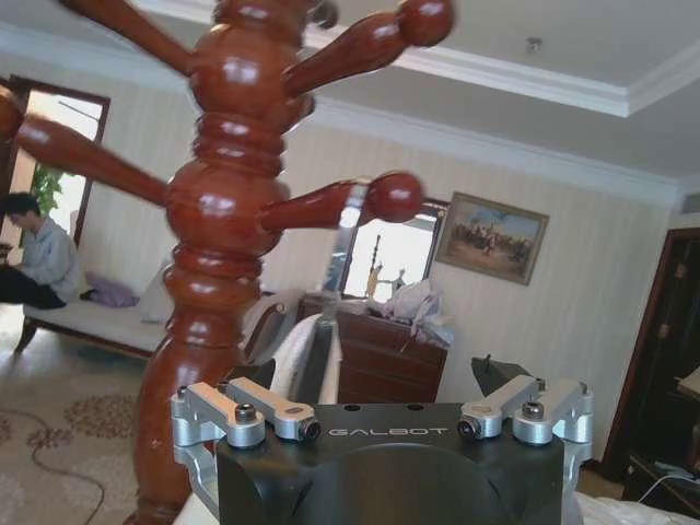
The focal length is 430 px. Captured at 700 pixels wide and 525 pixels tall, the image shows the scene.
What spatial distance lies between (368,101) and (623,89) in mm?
1645

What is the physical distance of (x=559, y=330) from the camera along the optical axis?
345.1 cm

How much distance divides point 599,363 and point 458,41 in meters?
2.683

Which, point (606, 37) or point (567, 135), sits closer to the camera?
point (606, 37)

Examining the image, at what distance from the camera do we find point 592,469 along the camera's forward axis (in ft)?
11.130

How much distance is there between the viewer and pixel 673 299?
323.8 centimetres

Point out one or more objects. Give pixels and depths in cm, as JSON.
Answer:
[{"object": "reddish-brown wooden post", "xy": [213, 252], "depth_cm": 29.5}]

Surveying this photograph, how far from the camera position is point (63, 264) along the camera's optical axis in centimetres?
288.8

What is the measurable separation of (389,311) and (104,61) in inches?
119.59

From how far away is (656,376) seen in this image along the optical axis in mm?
3230

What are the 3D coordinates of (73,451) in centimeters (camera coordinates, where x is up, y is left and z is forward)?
(-88.8, 134.8, 208.3)

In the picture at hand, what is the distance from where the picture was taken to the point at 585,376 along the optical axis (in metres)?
3.442

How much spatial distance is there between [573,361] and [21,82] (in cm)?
501.9

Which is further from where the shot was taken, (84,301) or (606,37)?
(84,301)

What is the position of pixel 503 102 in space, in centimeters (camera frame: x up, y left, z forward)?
(103.7, -94.9, 268.3)

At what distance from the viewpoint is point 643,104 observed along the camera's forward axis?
232.1cm

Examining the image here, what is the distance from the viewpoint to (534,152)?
3408mm

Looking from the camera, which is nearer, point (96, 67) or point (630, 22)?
point (630, 22)
